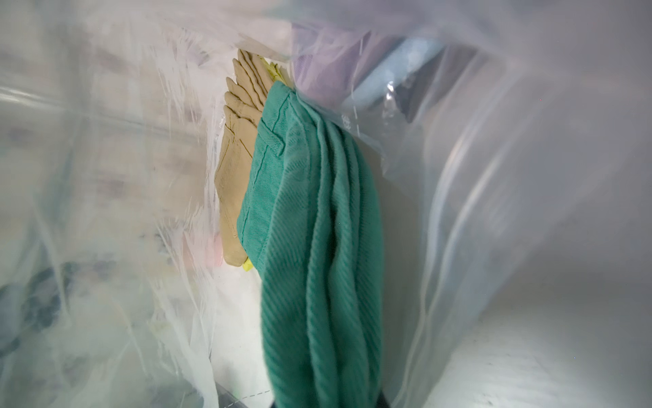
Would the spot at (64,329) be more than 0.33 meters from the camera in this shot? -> Yes
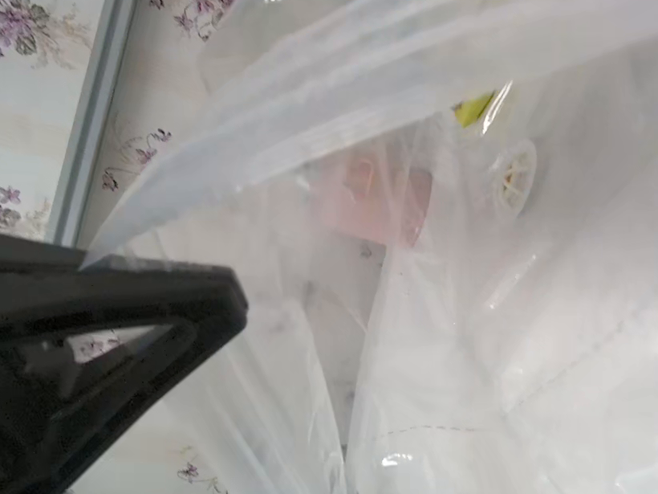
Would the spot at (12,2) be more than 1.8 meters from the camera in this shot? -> No
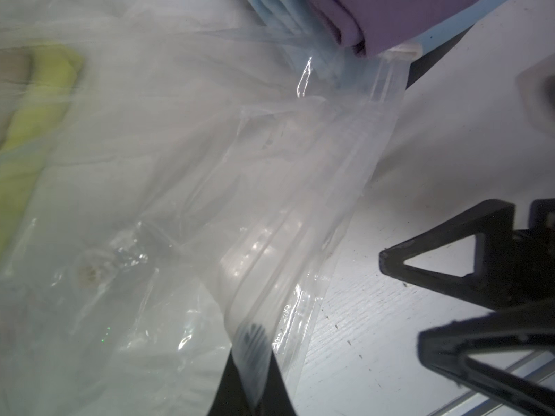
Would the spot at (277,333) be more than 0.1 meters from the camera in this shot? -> Yes
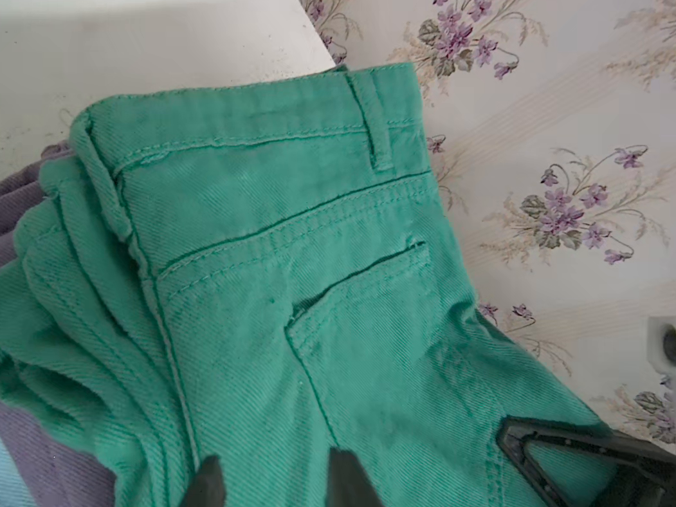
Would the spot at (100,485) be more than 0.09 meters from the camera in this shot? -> Yes
